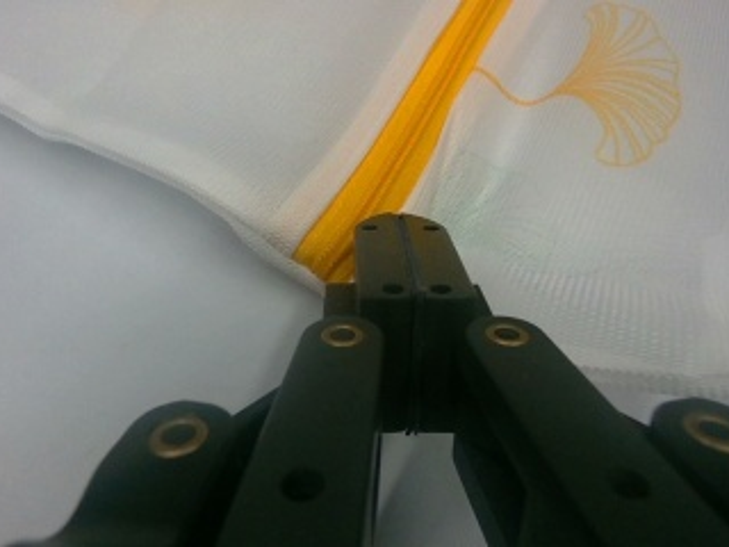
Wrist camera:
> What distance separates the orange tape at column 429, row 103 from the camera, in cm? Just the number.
13.6
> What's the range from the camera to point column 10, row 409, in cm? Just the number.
9.8
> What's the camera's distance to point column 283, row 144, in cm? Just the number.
12.3
